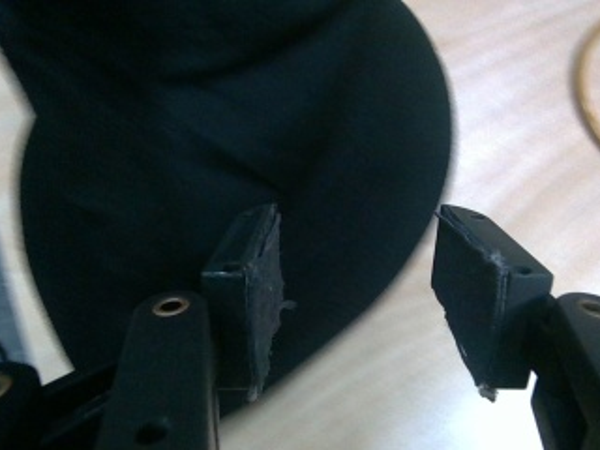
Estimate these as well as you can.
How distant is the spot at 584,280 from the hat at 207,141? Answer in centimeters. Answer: 20 cm
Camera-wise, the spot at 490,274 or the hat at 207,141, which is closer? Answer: The spot at 490,274
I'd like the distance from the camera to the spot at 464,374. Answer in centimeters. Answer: 18 cm
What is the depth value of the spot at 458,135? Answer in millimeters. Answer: 228 mm
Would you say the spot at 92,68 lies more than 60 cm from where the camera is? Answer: No
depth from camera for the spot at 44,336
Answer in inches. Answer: 8 in
